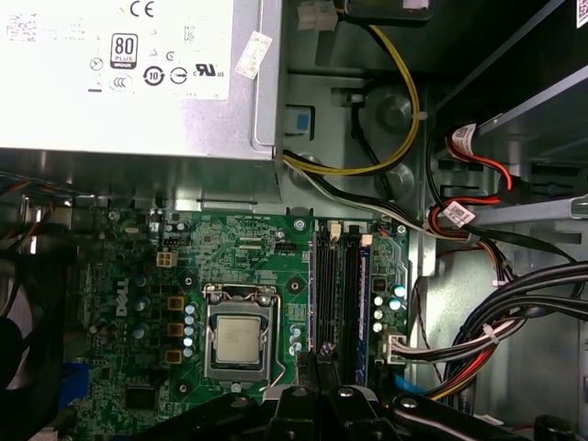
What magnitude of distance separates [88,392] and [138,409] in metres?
0.04

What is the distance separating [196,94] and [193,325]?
181 mm

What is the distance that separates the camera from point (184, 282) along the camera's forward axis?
25.7 cm

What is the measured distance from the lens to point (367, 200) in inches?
10.22

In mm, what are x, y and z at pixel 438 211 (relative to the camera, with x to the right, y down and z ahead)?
(94, -8, 234)

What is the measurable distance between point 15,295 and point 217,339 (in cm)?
12.0

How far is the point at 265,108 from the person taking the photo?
0.392ft

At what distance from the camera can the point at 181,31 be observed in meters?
0.12

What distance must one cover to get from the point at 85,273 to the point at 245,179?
6.58 inches

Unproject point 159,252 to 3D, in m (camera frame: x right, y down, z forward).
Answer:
(-0.091, 0.019, 0.245)

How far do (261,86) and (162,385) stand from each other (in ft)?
0.73

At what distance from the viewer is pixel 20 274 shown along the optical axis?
18.8cm

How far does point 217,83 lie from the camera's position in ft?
0.39

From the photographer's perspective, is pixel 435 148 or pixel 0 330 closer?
pixel 0 330

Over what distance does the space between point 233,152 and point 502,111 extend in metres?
0.15

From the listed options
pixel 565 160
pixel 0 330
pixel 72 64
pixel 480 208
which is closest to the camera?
pixel 72 64

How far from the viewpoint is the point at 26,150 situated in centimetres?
12.0

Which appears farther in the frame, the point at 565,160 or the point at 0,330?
the point at 565,160

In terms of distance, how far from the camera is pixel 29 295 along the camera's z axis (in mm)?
193

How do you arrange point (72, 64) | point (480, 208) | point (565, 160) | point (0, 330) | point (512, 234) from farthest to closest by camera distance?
1. point (565, 160)
2. point (480, 208)
3. point (512, 234)
4. point (0, 330)
5. point (72, 64)

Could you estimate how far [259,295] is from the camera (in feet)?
0.84

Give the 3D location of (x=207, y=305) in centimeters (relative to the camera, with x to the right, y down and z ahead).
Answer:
(-6.0, 5.6, 25.1)

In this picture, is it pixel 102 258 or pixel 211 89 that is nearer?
pixel 211 89
